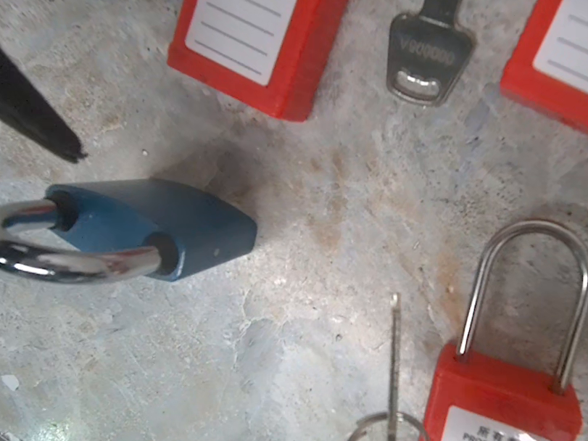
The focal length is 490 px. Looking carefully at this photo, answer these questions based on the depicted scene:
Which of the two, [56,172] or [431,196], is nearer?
[431,196]

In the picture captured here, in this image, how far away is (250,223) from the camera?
0.535ft

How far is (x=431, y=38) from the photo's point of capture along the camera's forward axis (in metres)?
0.13

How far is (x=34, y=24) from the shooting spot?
0.19 metres

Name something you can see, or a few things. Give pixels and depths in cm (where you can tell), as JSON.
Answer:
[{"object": "bench", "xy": [233, 361], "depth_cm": 17.6}, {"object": "red padlocks", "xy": [331, 22], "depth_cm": 13.9}, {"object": "blue padlock", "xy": [157, 225], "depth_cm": 13.4}, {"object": "key", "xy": [393, 384]}]

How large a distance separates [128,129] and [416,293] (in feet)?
0.36

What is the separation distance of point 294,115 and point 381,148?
2.7cm

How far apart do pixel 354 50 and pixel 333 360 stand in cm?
9.2

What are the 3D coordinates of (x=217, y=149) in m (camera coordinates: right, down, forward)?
(-0.023, -0.022, 0.168)

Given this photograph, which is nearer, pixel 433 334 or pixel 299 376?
pixel 433 334

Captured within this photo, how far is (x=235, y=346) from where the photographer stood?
0.17 metres

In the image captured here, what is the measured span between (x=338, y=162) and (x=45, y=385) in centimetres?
14.8

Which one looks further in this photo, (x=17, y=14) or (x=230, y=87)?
(x=17, y=14)

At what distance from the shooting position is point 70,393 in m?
0.21

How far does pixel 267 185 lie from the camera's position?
6.37 inches

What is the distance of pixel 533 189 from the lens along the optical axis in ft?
0.42

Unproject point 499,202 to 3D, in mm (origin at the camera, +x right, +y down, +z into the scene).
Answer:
(59, -5, 132)

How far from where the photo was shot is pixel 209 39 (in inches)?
5.56
